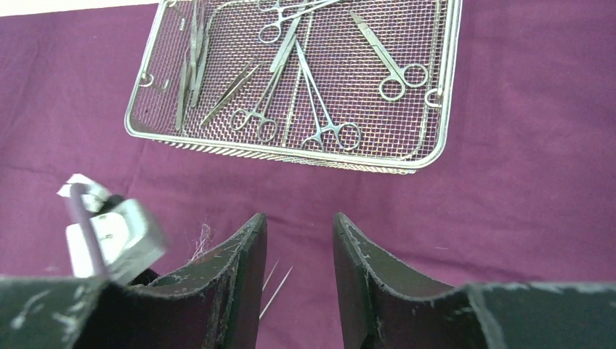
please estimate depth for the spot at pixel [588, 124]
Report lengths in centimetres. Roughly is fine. It's 28 cm away.
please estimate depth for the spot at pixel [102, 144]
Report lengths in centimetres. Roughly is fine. The depth is 46 cm.
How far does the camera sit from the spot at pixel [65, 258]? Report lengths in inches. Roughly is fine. The spot at pixel [65, 258] sits about 17 in away.
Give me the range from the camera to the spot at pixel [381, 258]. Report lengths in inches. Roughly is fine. Approximately 4 in.
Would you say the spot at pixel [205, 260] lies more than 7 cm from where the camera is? Yes.
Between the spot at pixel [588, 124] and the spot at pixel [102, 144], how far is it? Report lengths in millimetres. About 589 mm.
